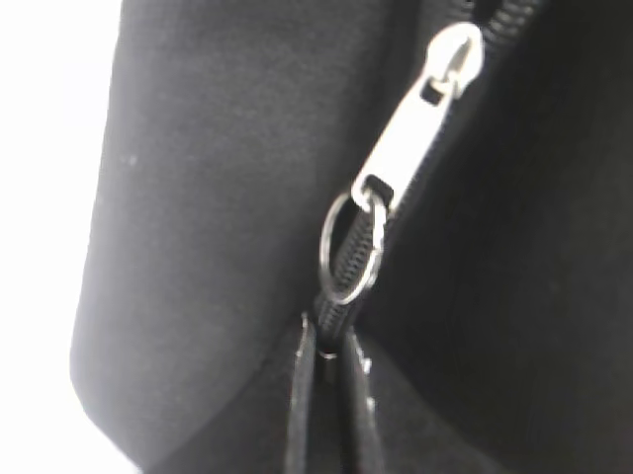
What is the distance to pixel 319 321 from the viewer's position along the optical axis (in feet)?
0.359

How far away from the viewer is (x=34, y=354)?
0.155 m

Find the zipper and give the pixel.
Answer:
(420, 129)

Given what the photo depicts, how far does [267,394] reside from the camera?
3.21 inches

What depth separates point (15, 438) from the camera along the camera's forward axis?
133 mm

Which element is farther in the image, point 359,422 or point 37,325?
point 37,325

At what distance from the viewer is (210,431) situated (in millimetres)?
71

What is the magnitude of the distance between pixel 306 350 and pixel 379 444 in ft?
0.104

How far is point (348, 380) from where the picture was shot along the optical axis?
90 millimetres

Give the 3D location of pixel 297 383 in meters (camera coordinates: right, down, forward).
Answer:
(-0.003, 0.028, 0.085)

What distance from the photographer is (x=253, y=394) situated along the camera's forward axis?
0.082 metres

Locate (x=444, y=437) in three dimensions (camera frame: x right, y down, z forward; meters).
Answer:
(0.018, 0.031, 0.070)

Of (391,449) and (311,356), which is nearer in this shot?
(391,449)

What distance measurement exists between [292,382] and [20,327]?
0.120 metres

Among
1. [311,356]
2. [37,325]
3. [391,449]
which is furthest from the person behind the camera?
[37,325]

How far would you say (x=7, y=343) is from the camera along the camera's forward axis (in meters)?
0.156

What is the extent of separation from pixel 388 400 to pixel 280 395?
18 mm

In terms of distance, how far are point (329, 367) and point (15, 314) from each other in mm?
117

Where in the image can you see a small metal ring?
(349,248)
